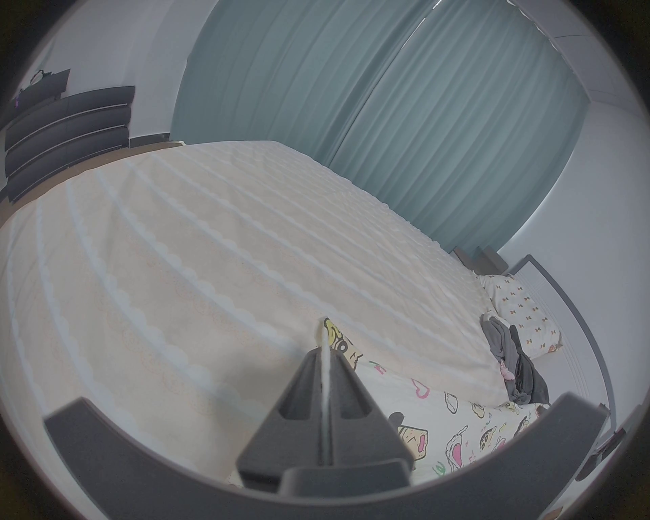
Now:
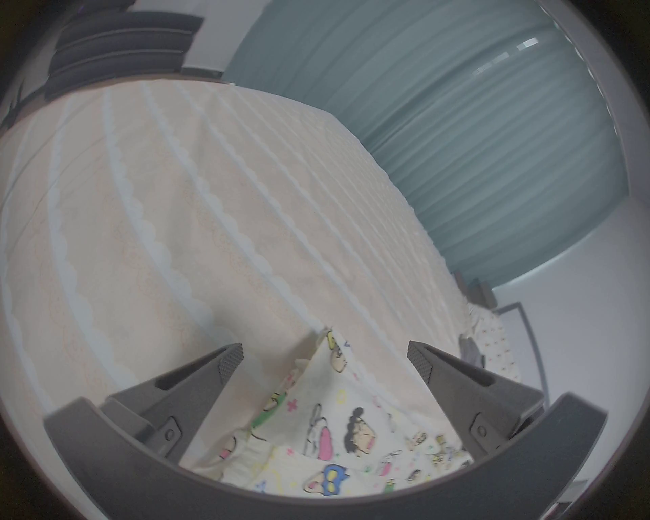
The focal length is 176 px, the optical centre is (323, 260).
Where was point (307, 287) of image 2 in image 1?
[237, 366]
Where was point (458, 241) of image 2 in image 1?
[446, 218]
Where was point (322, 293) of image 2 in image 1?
[259, 366]
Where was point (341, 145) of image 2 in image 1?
[285, 169]
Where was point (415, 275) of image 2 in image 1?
[405, 280]
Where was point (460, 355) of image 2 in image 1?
[487, 342]
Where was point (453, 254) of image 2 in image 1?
[445, 233]
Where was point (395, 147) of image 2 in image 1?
[349, 150]
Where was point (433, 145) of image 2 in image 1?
[385, 133]
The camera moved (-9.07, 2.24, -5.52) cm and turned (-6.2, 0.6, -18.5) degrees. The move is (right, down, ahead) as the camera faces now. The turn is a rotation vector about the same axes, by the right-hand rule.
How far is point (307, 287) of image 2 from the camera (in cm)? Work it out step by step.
Match in image 1: (237, 366)
Lens distortion: too large to triangulate
Depth by eye ≈ 20.5 cm
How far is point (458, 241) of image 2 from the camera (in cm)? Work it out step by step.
Match in image 1: (446, 218)
Lens distortion: too large to triangulate
Depth by eye ≈ 124.1 cm
